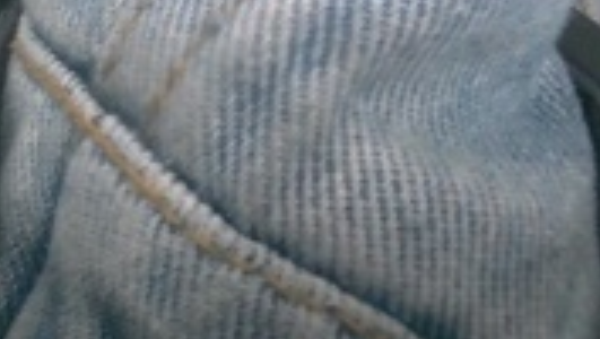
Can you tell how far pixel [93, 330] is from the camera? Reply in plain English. Along the camera's viewing axis, pixel [93, 330] is 2.9 inches out.
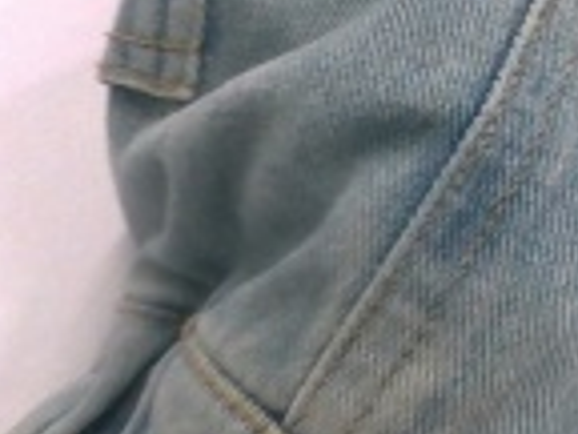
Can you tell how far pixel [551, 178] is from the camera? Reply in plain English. Along the camera's viewing axis, pixel [551, 178] is 4.8 inches out.
